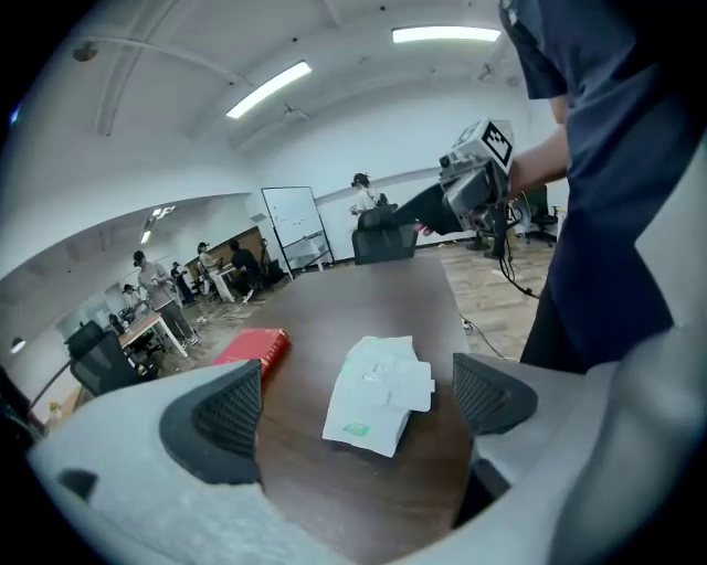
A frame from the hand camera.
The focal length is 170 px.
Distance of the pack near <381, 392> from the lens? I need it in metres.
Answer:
0.23
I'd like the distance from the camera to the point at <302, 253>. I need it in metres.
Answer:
3.23
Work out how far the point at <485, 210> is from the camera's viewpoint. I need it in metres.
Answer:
0.19
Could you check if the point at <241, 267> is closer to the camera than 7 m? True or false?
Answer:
true
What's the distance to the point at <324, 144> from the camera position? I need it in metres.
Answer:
2.66
